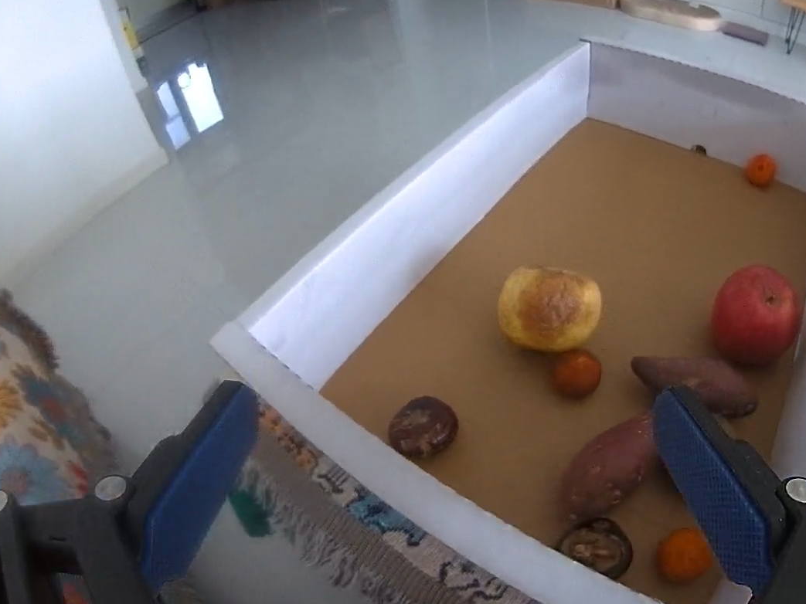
**Would a 0.04 metres slot accommodate the wrinkled yellow apple near [546, 309] widthwise? Yes or no?**
no

**the depth at the white-walled box near [324, 309], in metres?**
0.287 metres

